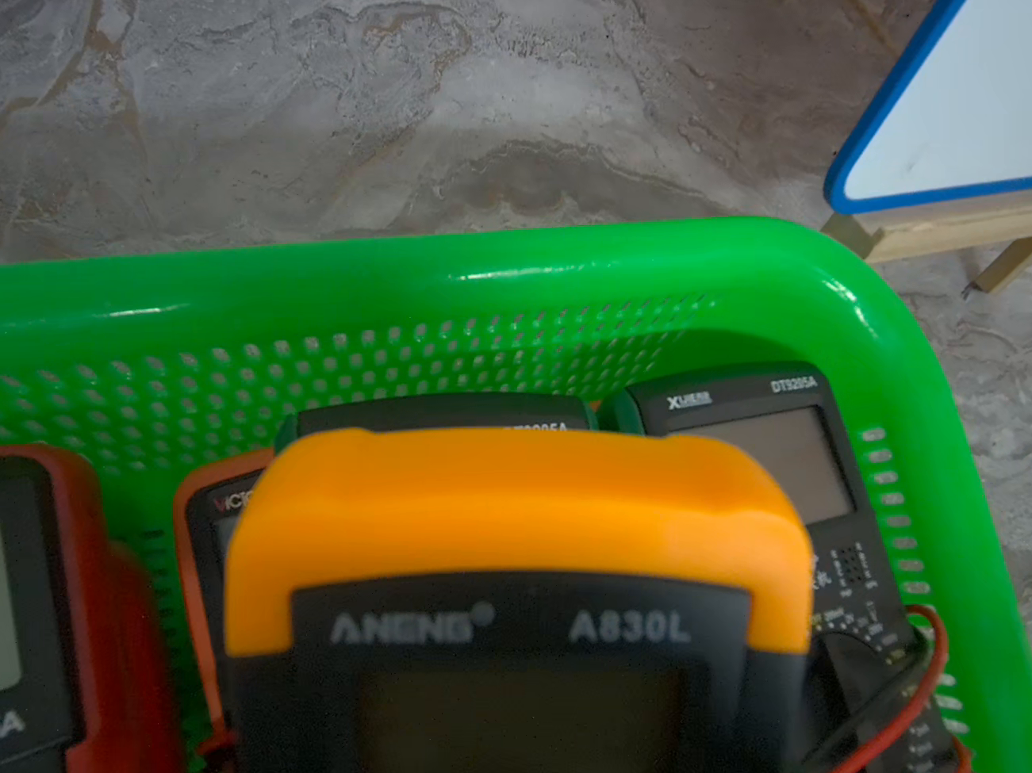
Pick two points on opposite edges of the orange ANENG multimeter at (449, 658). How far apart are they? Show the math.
Physical size ≈ 6.4 cm
Opposite edges: (228, 658), (804, 658)
Size in pixels = 804 - 228 = 576 px
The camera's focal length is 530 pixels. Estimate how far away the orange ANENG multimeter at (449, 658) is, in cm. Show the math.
Distance from the camera = focal length × physical size / size in pixels = 530 × 6.4 / 576 = 5.9 cm
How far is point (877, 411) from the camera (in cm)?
17.7
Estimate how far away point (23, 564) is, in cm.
11.2
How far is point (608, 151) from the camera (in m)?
0.271
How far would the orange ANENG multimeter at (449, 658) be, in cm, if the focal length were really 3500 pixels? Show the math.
Distance from the camera = focal length × physical size / size in pixels = 3500 × 6.4 / 576 = 38.9 cm
